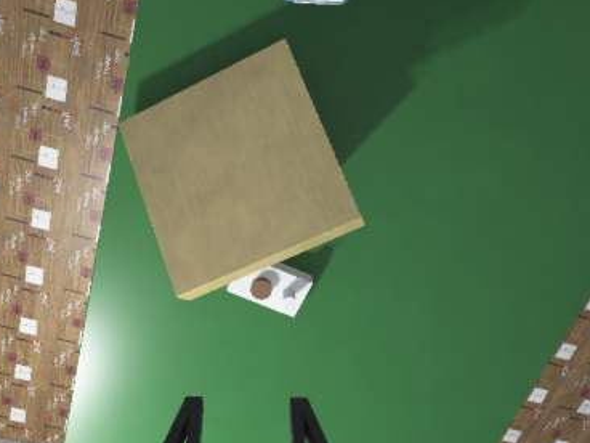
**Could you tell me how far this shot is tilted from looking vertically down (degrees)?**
About 22 deg.

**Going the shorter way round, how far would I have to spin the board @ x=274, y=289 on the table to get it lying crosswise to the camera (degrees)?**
About 26 deg.

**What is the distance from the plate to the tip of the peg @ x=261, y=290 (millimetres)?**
About 9mm.

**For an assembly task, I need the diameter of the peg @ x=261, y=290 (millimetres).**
About 24mm.

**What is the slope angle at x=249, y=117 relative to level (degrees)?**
About 38 deg.

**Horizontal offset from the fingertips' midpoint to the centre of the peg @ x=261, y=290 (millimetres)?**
About 210mm.

